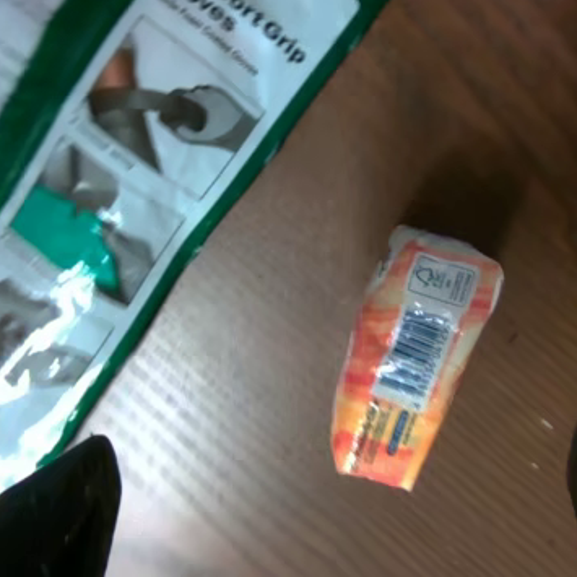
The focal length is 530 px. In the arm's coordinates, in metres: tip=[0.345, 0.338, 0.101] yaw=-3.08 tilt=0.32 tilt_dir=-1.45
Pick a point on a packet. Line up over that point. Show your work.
Packet: pixel (431, 295)
Going straight down, the gripper lands at: (336, 370)
Gap right in the image ≈ 0.026 m
Gap up in the image ≈ 0.025 m
Image right, in the arm's axes = (cos(yaw), sin(yaw)) = (cos(-3.08), sin(-3.08)) = (-0.998, -0.062)
Image up, in the arm's axes = (-sin(yaw), cos(yaw)) = (0.062, -0.998)
Move = gap right * image right + gap up * image up = 0.026 * (-0.998, -0.062) + 0.025 * (0.062, -0.998) = (-0.024, -0.027) m
Target = tip + move = (0.345, 0.338) + (-0.024, -0.027) = (0.321, 0.311) m
Distance to move = sqrt((-0.024)^2 + (-0.027)^2) = 0.036 m
Lined up already (within 0.02 m)? 0.036 >= 0.02, so no
